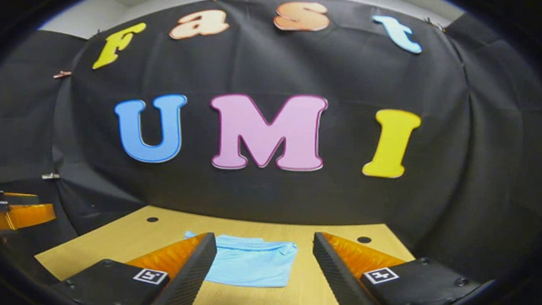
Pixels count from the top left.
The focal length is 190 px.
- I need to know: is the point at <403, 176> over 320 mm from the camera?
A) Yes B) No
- A)
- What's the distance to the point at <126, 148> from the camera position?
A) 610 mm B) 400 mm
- A)
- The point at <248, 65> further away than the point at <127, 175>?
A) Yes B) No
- B)
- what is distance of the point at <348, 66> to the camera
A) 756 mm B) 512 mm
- B)
